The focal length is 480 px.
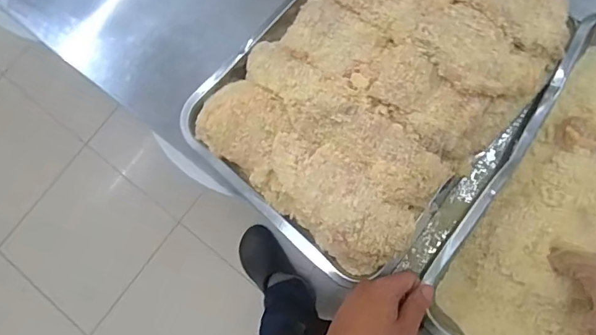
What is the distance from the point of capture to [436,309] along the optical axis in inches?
18.83

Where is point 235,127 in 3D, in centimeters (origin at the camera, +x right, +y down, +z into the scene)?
(-6.5, -4.3, 50.4)

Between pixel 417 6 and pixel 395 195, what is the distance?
0.20m

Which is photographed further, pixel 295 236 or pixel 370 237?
pixel 295 236

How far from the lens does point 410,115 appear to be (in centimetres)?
45.2

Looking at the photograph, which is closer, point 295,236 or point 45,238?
point 295,236

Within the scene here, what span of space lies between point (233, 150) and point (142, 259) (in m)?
1.07

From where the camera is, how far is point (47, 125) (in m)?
1.93

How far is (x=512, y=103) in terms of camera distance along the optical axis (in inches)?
17.81

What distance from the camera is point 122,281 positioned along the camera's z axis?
146.4 cm

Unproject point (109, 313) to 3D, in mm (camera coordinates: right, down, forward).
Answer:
(-536, 415, 1444)

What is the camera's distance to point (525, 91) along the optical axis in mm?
448

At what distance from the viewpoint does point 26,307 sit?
1518mm

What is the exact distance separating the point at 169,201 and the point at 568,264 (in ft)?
4.05

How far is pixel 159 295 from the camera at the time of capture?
4.866 feet

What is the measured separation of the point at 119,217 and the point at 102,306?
0.26m

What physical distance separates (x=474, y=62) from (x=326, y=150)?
164 mm

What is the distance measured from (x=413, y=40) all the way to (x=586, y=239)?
0.25 meters

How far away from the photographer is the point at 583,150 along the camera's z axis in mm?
465

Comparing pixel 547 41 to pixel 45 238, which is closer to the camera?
pixel 547 41

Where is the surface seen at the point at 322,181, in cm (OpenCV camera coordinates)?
(2.4, 1.3, 45.3)
